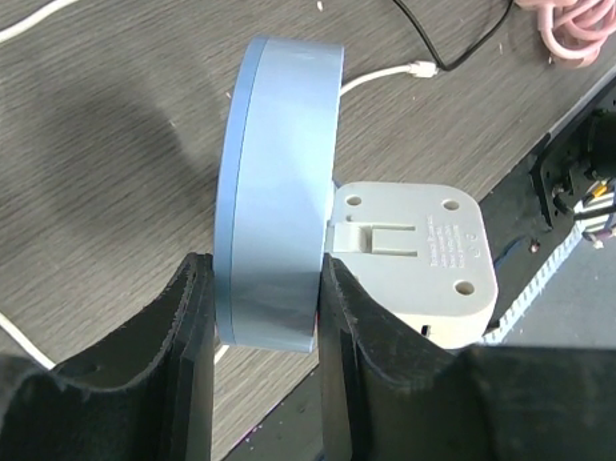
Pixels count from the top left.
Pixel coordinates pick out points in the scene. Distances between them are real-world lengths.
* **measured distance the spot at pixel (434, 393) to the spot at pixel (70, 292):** 22 centimetres.
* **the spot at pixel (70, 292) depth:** 23 centimetres.
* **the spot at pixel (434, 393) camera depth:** 4 centimetres.
